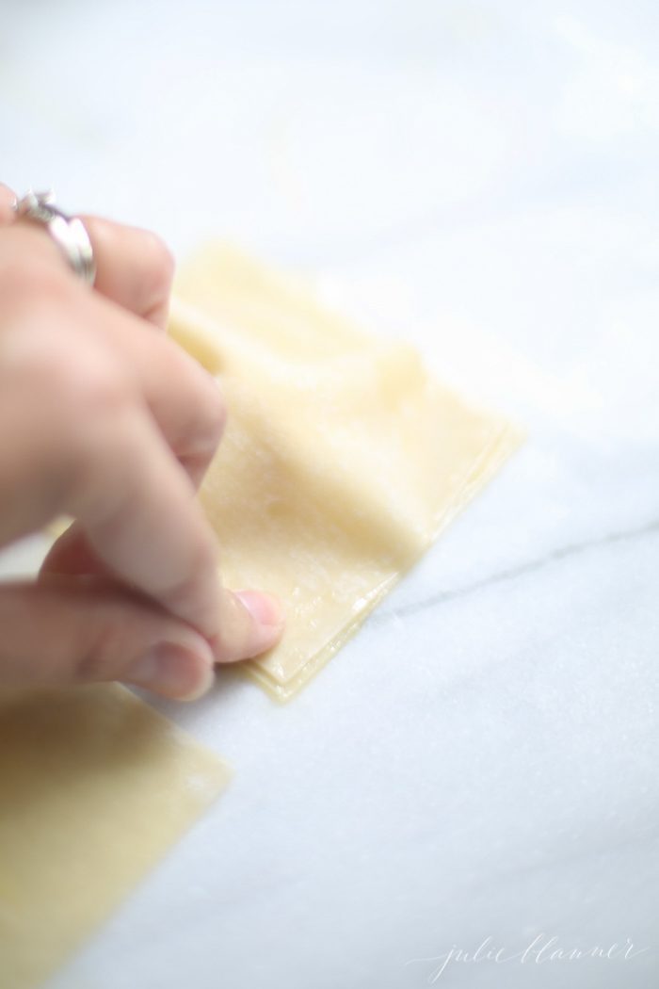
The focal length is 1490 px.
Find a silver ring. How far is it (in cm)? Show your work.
Pixel: (60, 231)
Endpoints: (26, 193), (95, 277)
Span in the image = √((95 − 26)² + (277 − 193)²) = 109 px
True span ≈ 1.9 cm
Distance = focal length × true span ÷ span in the image = 1490 × 1.9 ÷ 109 = 26.0 cm
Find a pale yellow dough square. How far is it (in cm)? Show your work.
Pixel: (320, 452)
Endpoints: (261, 266), (367, 610)
Span in the image = √((367 − 261)² + (610 − 266)²) = 360 px
True span ≈ 7.8 cm
Distance = focal length × true span ÷ span in the image = 1490 × 7.8 ÷ 360 = 32.3 cm
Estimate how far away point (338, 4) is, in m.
0.429
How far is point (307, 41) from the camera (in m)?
0.420
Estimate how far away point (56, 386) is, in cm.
22.1
